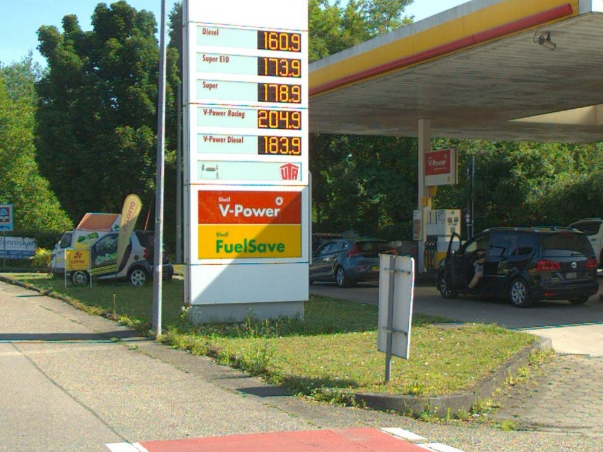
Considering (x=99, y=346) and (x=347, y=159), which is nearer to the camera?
(x=99, y=346)

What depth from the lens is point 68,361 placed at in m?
12.6

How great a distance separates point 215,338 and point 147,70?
3151 cm

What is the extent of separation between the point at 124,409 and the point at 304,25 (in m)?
8.66

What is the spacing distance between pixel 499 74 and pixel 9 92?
187 ft

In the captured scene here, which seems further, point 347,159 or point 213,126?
point 347,159

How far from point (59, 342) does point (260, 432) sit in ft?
26.3

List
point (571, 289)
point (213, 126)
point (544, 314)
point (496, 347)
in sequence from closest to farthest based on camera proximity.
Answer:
point (496, 347)
point (213, 126)
point (544, 314)
point (571, 289)

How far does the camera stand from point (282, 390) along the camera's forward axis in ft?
33.3

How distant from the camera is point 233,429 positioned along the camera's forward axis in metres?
8.04

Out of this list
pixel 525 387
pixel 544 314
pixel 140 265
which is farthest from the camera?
pixel 140 265

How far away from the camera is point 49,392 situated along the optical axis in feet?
32.9

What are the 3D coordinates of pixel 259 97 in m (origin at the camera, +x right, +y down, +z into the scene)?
(-0.68, -1.98, 15.83)

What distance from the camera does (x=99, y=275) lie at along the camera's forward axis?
2697 cm

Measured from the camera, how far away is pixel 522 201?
43.3 metres

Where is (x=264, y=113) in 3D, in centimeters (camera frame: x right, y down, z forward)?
(-61, -173, 1587)

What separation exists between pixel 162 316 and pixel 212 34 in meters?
5.19

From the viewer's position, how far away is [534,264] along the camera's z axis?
2012 cm

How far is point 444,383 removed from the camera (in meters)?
10.3

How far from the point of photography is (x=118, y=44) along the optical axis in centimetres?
4512

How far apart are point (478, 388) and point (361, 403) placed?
1.42 metres

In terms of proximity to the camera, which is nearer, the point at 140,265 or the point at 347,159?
the point at 140,265

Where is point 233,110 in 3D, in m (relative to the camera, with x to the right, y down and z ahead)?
(-1.09, -1.76, 15.69)
